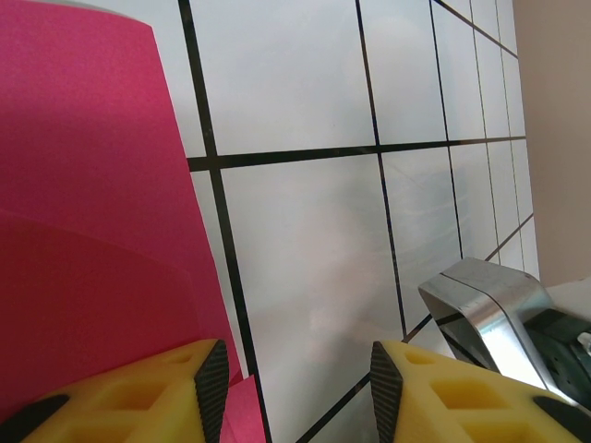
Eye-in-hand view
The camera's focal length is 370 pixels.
Does the camera see the surface at <512, 73> at a greater distance than the surface at <440, 83>?
Answer:
Yep
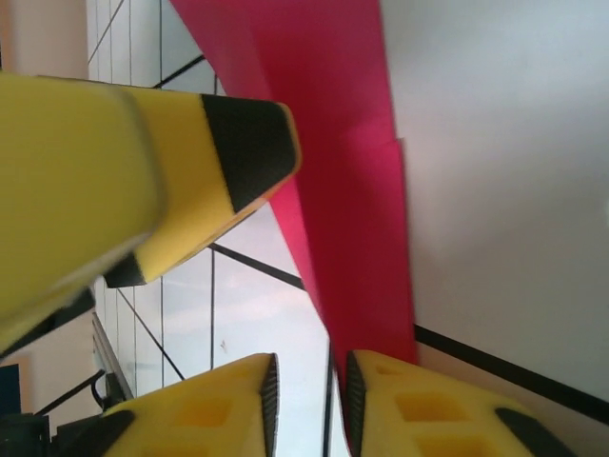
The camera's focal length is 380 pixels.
Does the camera see the surface at <574, 217> at a greater distance than the surface at <274, 33>?
Answer:
Nope
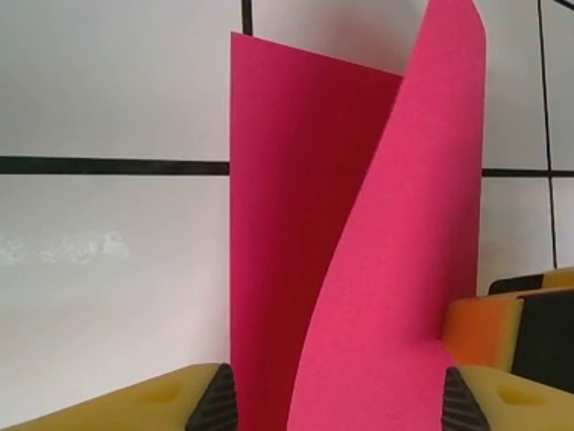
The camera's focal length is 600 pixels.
Does the camera see the surface at <346, 260> at a greater distance than the surface at <413, 15>?
Answer:
Nope
